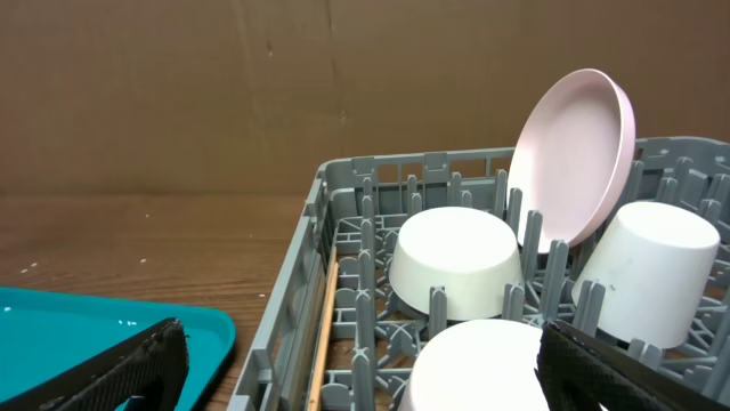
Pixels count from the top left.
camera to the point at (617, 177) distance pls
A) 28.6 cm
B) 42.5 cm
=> A) 28.6 cm
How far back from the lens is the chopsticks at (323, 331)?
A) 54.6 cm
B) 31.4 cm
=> B) 31.4 cm
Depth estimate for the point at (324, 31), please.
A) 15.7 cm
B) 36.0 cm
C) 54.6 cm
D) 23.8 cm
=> C) 54.6 cm
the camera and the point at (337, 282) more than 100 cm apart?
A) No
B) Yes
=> A) No
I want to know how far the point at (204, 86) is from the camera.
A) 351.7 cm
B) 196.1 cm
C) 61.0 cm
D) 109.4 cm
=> C) 61.0 cm
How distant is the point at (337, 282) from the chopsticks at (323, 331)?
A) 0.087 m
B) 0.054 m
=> A) 0.087 m
